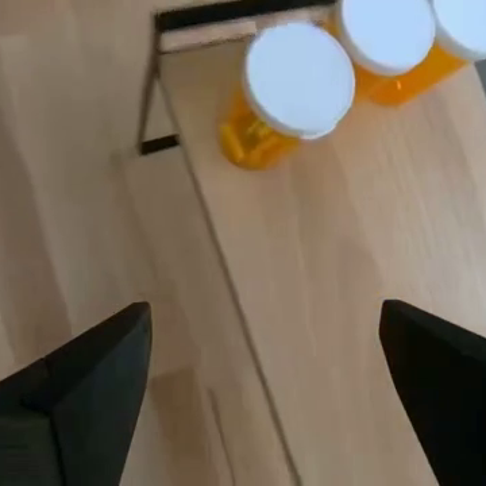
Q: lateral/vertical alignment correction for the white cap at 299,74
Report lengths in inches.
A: right by 0.6 / up by 2.2
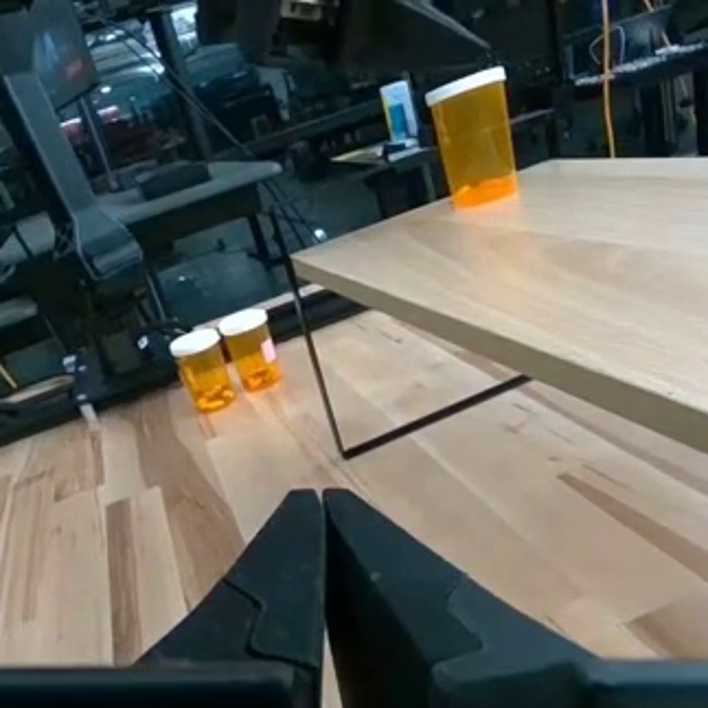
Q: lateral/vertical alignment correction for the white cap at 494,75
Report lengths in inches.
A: right by 4.6 / up by 3.3
